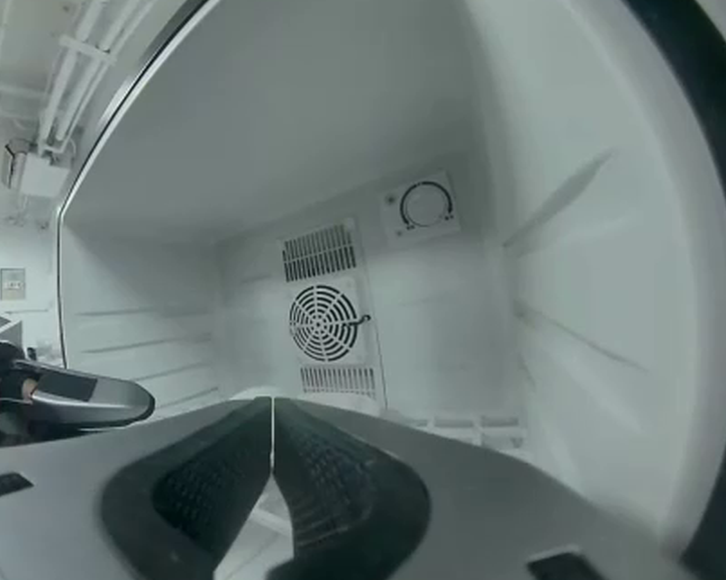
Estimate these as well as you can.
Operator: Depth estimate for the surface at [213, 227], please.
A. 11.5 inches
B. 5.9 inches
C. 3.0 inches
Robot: A
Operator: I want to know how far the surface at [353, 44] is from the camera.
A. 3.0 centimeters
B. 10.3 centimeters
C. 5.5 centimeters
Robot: B
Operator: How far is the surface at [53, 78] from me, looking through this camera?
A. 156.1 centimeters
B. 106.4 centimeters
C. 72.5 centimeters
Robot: C
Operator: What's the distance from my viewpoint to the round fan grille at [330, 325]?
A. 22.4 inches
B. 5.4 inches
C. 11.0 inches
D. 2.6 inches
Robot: C
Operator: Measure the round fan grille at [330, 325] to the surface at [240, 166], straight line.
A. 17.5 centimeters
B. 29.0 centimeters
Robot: A
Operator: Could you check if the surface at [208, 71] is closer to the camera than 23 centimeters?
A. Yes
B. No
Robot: A
